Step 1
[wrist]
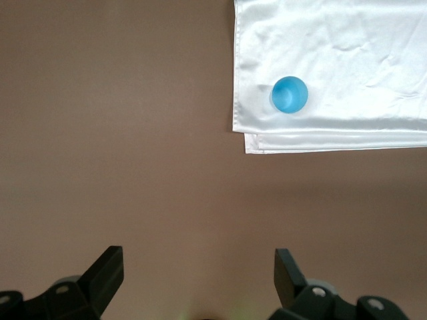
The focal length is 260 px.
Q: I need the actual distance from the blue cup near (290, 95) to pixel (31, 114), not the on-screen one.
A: 62.4 centimetres
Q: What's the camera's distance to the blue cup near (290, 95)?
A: 55.9 centimetres
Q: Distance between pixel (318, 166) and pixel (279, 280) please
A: 54.0 centimetres
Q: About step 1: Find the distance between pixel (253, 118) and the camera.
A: 61.1 centimetres
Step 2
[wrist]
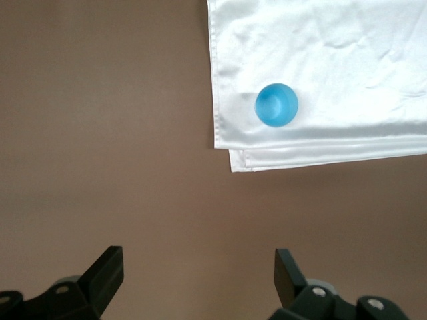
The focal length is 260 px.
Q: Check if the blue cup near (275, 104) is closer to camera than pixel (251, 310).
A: yes
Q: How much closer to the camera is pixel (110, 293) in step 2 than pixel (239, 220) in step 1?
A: 52.8 centimetres
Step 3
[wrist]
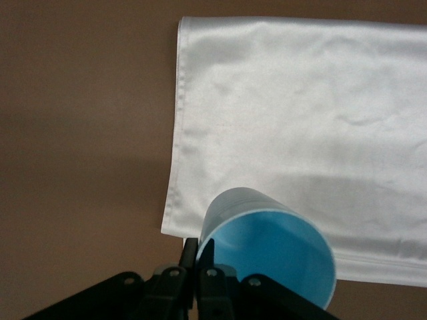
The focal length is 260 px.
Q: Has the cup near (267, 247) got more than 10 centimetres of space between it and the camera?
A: yes
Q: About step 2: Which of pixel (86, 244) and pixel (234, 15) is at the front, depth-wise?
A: pixel (234, 15)
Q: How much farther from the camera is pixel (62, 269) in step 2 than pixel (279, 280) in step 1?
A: 45.8 centimetres
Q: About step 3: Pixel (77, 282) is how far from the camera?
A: 41.5 centimetres
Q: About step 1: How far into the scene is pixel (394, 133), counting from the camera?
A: 60.7 centimetres
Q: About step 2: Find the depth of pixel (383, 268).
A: 58.6 centimetres
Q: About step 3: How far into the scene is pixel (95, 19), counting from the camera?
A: 36.6 centimetres
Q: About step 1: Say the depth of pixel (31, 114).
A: 63.4 centimetres
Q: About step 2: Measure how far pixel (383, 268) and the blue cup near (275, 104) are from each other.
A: 45.6 centimetres
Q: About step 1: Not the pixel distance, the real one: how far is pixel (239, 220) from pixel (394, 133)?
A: 42.7 centimetres
